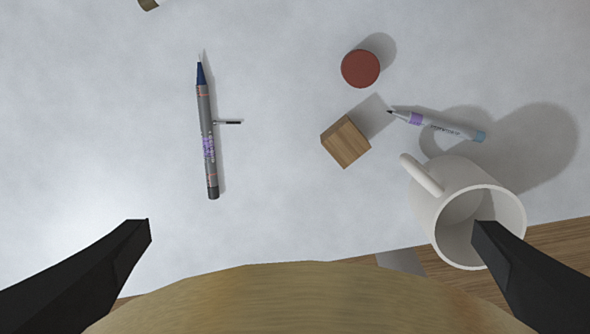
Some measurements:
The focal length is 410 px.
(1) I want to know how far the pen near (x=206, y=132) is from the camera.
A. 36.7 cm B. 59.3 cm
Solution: A
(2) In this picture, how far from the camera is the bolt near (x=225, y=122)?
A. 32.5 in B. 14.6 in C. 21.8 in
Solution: B
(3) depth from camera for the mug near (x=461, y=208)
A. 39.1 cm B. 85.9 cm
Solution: A
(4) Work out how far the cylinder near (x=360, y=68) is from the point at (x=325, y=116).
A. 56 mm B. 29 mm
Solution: A
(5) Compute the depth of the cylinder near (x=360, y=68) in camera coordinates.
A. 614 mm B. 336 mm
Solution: B
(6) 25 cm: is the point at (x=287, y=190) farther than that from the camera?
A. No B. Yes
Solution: B
